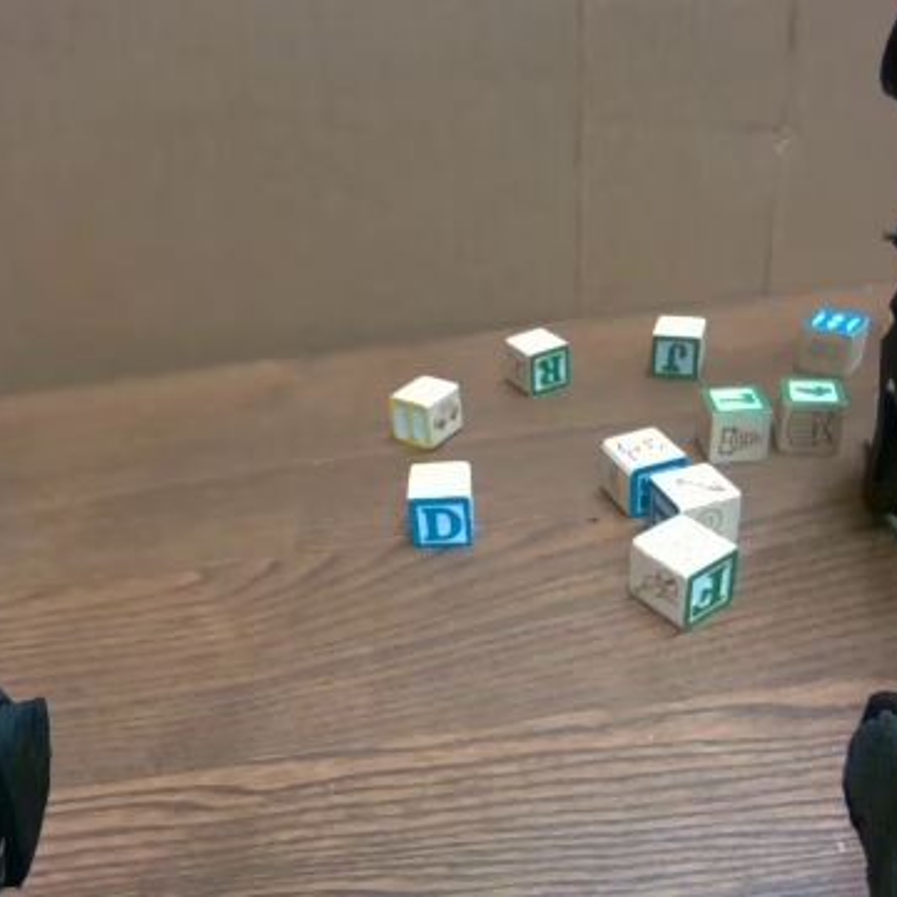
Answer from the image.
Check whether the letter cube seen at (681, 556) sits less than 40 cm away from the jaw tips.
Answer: Yes.
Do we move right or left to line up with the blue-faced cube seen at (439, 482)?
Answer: Right.
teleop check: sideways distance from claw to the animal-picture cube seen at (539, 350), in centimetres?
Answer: 7.7 cm right.
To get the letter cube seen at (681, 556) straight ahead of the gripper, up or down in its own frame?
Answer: Down.
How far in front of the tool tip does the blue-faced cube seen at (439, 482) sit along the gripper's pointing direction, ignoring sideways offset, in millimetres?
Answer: Around 269 mm.
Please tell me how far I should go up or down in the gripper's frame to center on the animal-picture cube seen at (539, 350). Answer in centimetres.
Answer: 9.5 cm down.
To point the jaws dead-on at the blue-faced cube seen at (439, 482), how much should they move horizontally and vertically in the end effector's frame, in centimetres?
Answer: 1.1 cm right; 11.1 cm down.
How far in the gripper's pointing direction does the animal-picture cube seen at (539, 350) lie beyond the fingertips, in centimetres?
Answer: Around 41.4 cm.
